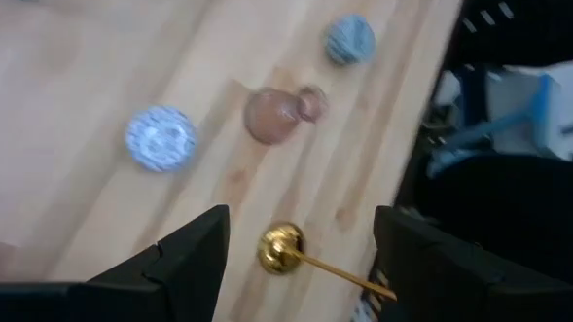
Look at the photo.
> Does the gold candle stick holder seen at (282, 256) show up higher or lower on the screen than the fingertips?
In the photo, the gold candle stick holder seen at (282, 256) appears lower than the fingertips.
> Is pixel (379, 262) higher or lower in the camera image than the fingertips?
Pixel (379, 262) is lower in the camera image.
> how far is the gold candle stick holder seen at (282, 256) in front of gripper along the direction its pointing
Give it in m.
It's 0.229 meters.
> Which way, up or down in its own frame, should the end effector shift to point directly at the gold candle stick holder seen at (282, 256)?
It's down.
